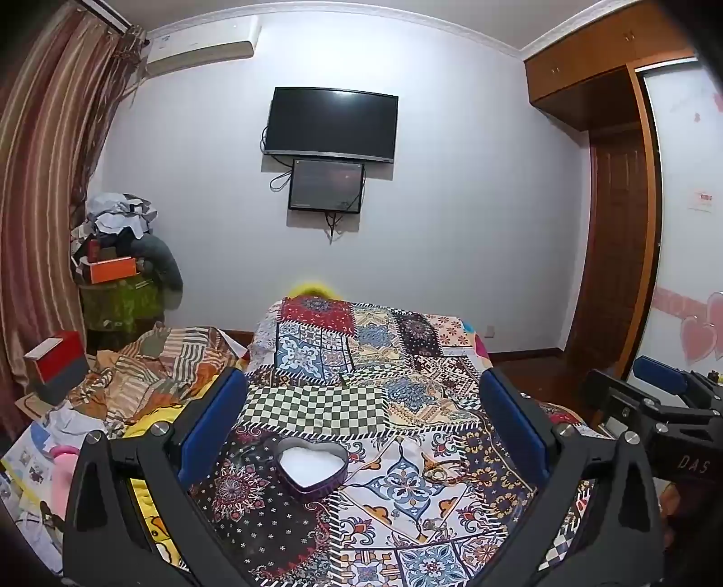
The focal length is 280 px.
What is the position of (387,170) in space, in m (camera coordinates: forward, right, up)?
(1.518, 0.148, 0.703)

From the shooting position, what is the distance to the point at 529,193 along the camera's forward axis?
1657 millimetres

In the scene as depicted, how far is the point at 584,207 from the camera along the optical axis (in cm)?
174.0

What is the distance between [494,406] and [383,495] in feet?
0.96

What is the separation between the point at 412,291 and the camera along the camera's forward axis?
1730 mm

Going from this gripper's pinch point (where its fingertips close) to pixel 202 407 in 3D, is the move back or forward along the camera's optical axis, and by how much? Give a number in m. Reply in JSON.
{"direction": "back", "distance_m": 0.051}

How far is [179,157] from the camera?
1312 millimetres

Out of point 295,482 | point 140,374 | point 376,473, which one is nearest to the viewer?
point 295,482

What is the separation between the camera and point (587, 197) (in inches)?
67.91

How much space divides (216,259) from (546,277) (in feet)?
7.74

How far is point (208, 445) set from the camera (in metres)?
0.07

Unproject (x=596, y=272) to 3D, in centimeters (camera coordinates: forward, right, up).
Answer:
(159.1, 182.3, 14.3)

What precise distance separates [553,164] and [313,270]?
6.503 feet

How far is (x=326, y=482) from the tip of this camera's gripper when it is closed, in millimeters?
255

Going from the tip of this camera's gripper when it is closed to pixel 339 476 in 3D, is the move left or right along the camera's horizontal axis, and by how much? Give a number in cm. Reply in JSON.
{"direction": "left", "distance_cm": 3.0}

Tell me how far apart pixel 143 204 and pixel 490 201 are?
214.6cm

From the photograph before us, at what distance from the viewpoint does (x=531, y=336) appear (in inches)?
78.11

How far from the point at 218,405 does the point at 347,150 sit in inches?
61.03

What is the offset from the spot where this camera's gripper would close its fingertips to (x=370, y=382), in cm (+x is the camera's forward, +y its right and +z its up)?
(46.1, 1.8, -16.8)

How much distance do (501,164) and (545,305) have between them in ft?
3.84

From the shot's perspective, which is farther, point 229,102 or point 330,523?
point 229,102

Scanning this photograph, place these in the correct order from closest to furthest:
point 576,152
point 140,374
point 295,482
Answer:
point 295,482 → point 140,374 → point 576,152

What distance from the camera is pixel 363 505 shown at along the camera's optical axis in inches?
10.61

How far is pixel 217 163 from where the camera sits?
1369mm

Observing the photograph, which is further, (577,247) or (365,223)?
(577,247)

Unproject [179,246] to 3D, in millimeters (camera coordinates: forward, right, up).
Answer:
(1445, -1141, 278)
